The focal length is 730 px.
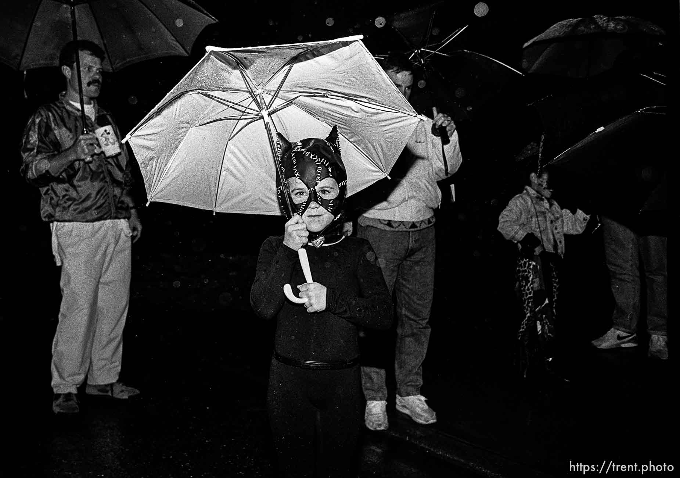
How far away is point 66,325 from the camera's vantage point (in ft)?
18.2

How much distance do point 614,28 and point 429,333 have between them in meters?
2.97

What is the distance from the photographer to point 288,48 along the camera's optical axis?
3.15m

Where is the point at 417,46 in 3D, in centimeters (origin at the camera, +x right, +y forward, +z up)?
(55, 510, 134)

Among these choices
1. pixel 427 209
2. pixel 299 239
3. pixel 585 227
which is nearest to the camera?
pixel 299 239

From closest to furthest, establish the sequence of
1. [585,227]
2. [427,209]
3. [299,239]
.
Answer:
1. [299,239]
2. [427,209]
3. [585,227]

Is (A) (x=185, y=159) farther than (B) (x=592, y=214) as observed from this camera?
No

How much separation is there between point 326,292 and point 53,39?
12.0ft

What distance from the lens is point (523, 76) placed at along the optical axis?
17.2ft

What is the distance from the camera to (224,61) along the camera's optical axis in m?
3.18

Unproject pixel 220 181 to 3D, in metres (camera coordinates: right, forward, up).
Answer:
(-0.59, 3.61, 0.29)

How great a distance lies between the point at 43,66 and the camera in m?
5.60

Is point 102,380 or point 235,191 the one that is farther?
point 102,380

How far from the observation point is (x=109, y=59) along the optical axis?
221 inches

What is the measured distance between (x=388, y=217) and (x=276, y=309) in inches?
76.8

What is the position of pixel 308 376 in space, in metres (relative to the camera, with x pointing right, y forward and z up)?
(-0.14, 3.23, -0.61)

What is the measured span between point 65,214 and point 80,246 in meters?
0.27

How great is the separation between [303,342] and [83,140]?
2874mm

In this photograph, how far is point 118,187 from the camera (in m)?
5.69

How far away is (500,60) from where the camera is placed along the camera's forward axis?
8.35m

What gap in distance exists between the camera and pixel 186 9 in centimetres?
535

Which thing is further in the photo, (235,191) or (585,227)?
(585,227)

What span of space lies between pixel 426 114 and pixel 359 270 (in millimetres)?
2143
